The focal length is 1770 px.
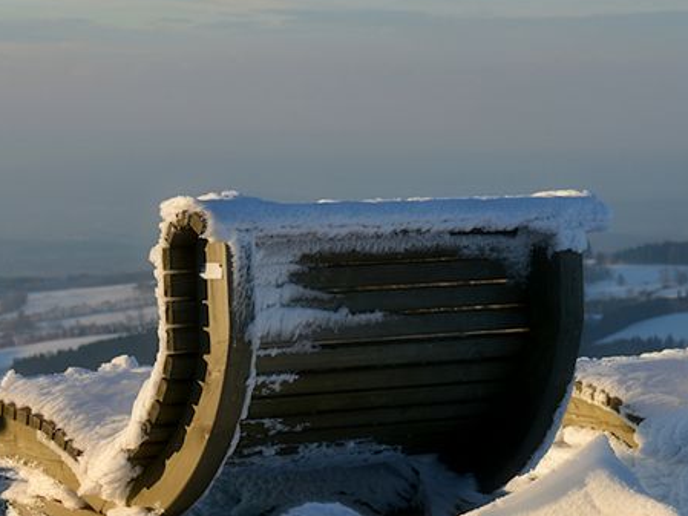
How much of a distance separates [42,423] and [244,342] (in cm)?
144

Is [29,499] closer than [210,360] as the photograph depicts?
No

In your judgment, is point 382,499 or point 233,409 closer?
point 233,409

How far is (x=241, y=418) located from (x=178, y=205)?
0.79 m

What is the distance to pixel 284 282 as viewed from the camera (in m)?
6.23

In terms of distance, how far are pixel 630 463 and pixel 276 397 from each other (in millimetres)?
2275

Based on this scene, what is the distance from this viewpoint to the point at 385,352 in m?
6.62

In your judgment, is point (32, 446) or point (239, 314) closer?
point (239, 314)

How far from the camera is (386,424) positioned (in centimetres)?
694

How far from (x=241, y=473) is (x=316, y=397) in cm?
59

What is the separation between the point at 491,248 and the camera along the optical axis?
674 centimetres

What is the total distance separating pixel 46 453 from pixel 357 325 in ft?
5.31

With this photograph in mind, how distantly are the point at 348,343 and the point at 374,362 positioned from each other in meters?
0.18

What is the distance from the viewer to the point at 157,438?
6.58 metres

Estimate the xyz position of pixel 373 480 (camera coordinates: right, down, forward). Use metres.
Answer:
(0.12, 0.92, 7.30)

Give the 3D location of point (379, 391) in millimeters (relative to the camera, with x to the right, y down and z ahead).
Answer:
(135, 511, 6759)

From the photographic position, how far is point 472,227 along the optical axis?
657 cm

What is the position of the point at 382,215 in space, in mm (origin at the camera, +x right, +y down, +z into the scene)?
(138, -154, 6371)

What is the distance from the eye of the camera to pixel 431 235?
21.5ft

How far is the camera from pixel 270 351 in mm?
6284

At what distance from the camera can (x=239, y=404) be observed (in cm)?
621
